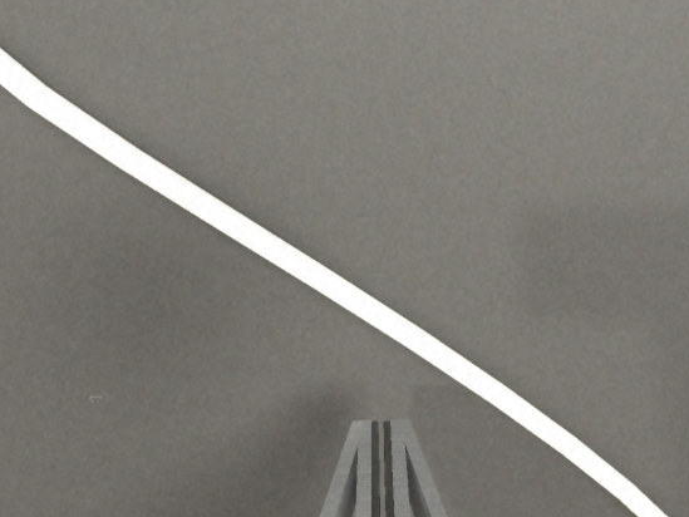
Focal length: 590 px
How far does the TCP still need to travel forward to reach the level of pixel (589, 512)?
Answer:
about 3.1 cm
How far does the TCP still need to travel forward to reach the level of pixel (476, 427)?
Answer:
about 3.4 cm
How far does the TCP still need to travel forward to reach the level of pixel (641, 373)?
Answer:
about 3.2 cm
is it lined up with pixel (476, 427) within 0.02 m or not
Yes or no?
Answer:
no
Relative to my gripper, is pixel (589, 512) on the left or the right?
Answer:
right
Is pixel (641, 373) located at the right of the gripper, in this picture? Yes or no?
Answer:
yes
